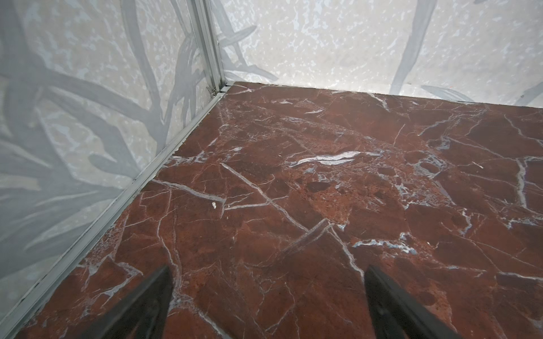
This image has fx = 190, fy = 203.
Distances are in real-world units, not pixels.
- Quick check: how far is the spot at <428, 178> from the spot at <397, 38>?
- 24.9 cm
- Quick check: how far is the spot at <386, 251> from the spot at <79, 97>?
- 37.4 cm
- Quick check: how far is the spot at <121, 250> from the spot at <431, 225>?
- 30.6 cm
- Depth of the spot at <428, 178> from the viewer?
- 22.5 cm
